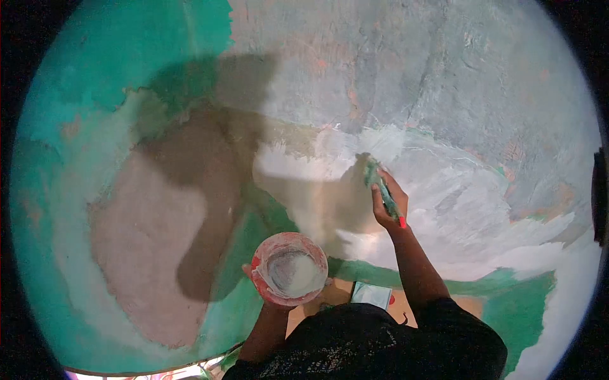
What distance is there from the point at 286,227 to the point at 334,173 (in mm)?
450

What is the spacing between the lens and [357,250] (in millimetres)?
1001

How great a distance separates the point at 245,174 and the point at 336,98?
427 millimetres

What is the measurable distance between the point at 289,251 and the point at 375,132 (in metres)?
0.319

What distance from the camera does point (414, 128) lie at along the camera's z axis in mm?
352

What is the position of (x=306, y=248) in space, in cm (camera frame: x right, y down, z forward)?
(-0.6, 10.6, 39.7)

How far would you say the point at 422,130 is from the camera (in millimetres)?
346

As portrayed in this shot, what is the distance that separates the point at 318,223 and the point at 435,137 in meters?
0.599

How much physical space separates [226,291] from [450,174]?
2.907 feet

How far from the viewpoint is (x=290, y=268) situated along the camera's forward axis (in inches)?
15.15

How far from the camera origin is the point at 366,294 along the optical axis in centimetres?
159.7

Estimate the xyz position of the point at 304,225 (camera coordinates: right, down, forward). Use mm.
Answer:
(-20, 131, 897)

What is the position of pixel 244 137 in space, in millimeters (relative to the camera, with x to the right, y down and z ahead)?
(-183, -170, 513)

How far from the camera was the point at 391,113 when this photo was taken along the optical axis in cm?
34.8

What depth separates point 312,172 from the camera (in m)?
0.577

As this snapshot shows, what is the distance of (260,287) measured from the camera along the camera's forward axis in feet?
1.118

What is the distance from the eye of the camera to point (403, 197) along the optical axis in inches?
14.58
